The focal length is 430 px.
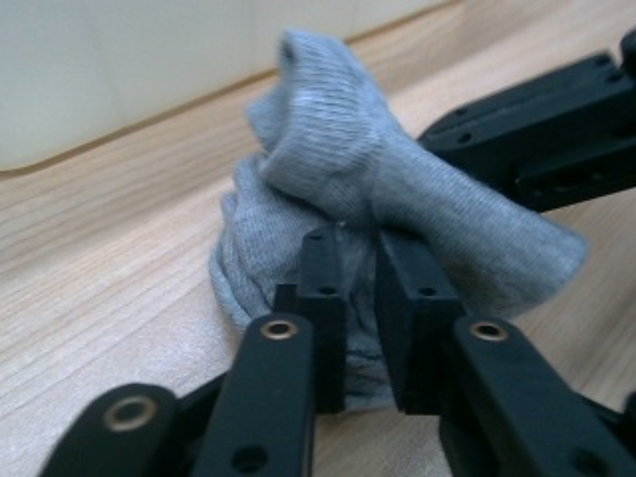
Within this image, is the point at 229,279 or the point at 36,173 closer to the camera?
the point at 229,279

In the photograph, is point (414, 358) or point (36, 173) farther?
point (36, 173)

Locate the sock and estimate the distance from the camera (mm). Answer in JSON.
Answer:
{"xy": [332, 161], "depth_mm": 82}

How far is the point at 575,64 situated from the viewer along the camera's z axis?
86 mm

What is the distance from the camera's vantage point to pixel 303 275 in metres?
0.078

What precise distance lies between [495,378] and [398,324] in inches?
0.83

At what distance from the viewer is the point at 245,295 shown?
100mm

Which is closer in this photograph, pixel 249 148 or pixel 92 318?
pixel 92 318

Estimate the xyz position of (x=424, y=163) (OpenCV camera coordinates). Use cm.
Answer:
(1.9, -1.3, 7.7)

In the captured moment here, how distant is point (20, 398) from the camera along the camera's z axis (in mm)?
103

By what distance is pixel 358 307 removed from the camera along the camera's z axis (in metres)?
0.096

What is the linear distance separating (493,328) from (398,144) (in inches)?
1.43

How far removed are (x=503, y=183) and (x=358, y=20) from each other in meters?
0.150

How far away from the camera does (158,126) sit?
0.542 feet

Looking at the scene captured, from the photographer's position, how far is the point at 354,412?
98 mm

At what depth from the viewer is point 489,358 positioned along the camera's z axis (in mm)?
61

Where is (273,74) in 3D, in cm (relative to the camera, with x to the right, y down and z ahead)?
(-2.0, -7.3, 19.1)

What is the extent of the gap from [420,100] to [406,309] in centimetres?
14.1
